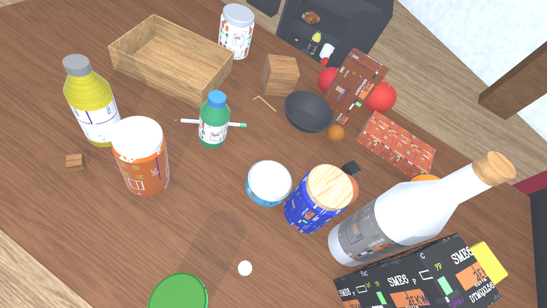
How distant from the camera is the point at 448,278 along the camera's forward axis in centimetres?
27.9

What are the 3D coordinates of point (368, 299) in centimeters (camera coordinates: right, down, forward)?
(13.4, 20.5, 37.4)

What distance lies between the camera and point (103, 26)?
625 mm

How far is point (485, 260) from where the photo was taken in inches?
20.74

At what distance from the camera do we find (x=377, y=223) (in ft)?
1.175

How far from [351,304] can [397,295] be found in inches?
4.48

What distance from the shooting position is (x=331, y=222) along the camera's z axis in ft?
1.672

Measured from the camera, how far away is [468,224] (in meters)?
0.599

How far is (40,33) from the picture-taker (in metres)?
0.566

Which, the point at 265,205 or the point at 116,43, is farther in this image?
the point at 116,43

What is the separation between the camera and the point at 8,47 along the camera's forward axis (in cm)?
52.6

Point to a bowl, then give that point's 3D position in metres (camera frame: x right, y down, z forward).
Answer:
[307,112], at (0.085, -0.103, 0.649)

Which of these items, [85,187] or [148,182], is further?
[85,187]

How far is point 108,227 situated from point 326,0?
71.98 inches

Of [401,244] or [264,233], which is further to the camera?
[264,233]

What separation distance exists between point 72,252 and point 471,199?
0.814m

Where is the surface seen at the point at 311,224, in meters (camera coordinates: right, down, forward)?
(0.062, 0.117, 0.440)

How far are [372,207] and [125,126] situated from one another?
35.6 centimetres

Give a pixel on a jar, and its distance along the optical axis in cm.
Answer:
[318,198], 38.6 cm

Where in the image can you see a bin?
(173,59)
